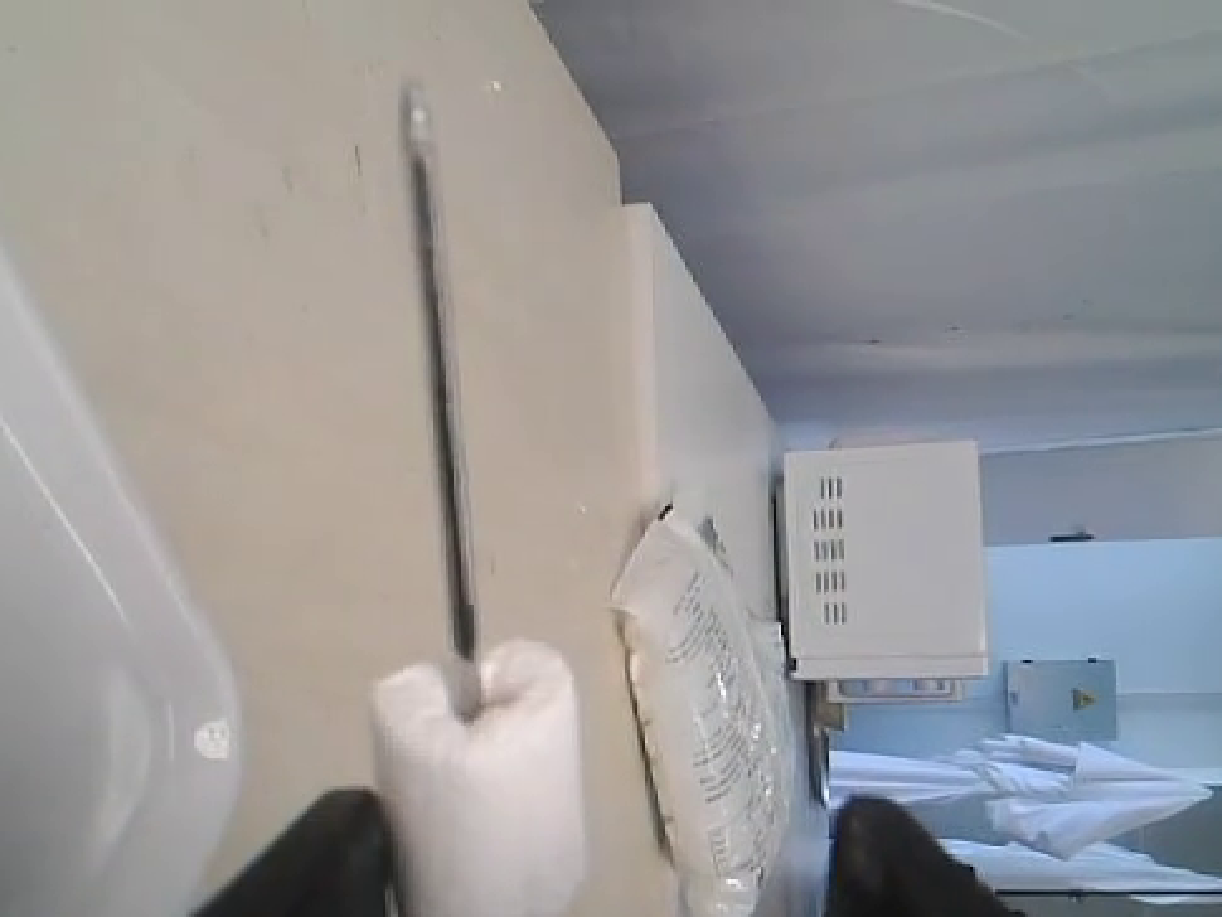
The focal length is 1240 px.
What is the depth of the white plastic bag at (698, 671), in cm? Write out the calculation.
Real size ≈ 26.3 cm
Opposite edges: (664, 516), (752, 909)
Apparent size = √((752 − 664)² + (909 − 516)²) = 403 px
Depth = focal length × real size ÷ apparent size = 1240 × 26.3 ÷ 403 = 80.9 cm
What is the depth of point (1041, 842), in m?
3.46
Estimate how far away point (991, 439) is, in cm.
224.6
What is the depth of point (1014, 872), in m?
3.50
